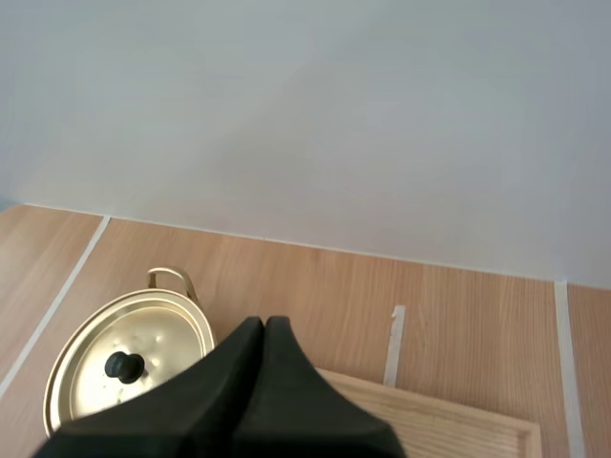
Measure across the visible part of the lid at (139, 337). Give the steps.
Physical size: about 17.0 cm
Edge pixels: (44, 397), (197, 301)
Apparent size = sqrt((197 - 44)^2 + (397 - 301)^2) = 181 px
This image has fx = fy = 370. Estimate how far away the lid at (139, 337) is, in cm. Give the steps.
Distance from the camera = focal length * physical size / apparent size = 370 * 17.0 / 181 = 34.8 cm
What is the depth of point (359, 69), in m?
0.24
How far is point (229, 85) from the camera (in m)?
0.28
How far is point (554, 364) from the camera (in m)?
0.36
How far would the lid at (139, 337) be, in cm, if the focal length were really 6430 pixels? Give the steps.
Distance from the camera = focal length * physical size / apparent size = 6430 * 17.0 / 181 = 603.9 cm
